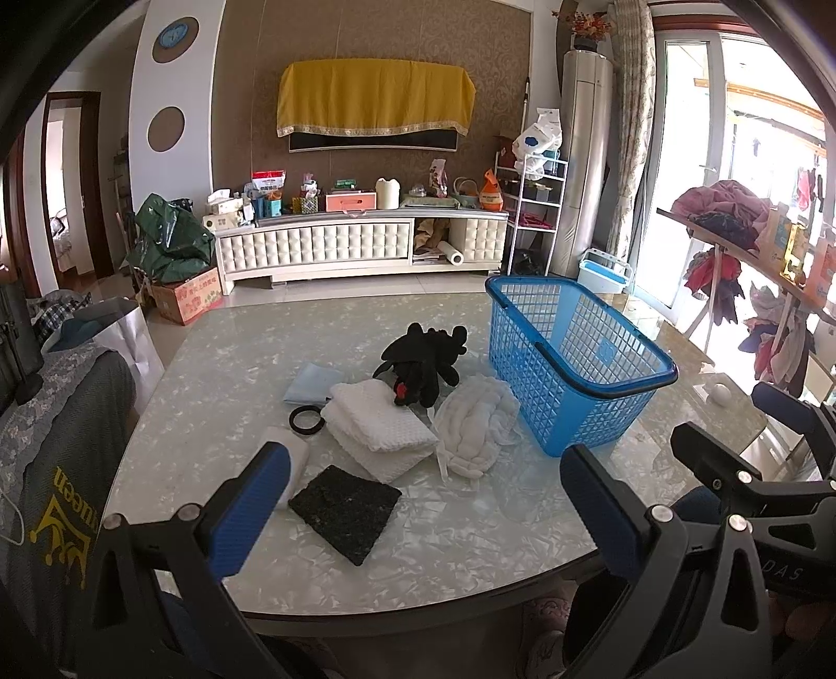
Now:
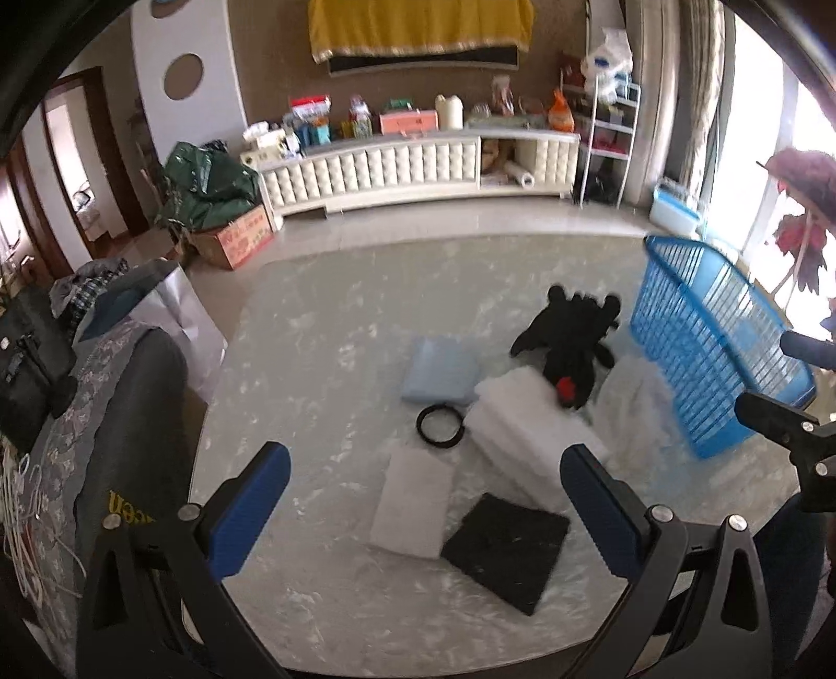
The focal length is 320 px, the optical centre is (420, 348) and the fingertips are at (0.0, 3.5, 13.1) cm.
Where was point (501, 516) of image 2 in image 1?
[338, 482]
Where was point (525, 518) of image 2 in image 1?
[359, 485]
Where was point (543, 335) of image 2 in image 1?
[394, 357]
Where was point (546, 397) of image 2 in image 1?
[386, 398]
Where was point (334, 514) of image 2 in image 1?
[220, 475]
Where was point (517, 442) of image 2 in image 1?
[355, 427]
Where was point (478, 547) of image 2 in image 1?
[318, 503]
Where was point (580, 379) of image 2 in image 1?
[416, 386]
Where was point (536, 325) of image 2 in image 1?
[390, 350]
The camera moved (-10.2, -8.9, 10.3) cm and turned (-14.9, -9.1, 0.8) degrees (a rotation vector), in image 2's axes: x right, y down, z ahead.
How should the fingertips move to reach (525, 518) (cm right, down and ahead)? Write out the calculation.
Same point in image 1: (359, 485)
Lens distortion: too large to triangulate
Estimated depth ~ 24.0 cm
Right of the camera ~ 9.2 cm
Down from the camera ~ 14.9 cm
From the fingertips = (right, down, depth) - fingertips = (9.2, 14.9, 24.0) - (0.0, 3.5, 13.1) = (9.2, 11.4, 10.9) cm
Would closing now pinch that exact spot? no
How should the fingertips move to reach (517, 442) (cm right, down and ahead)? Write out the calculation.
Same point in image 1: (355, 427)
Lens distortion: too large to triangulate
Estimated depth ~ 26.4 cm
Right of the camera ~ 8.5 cm
Down from the camera ~ 8.2 cm
From the fingertips = (right, down, depth) - fingertips = (8.5, 8.2, 26.4) - (0.0, 3.5, 13.1) = (8.5, 4.7, 13.3) cm
Would closing now pinch that exact spot? no
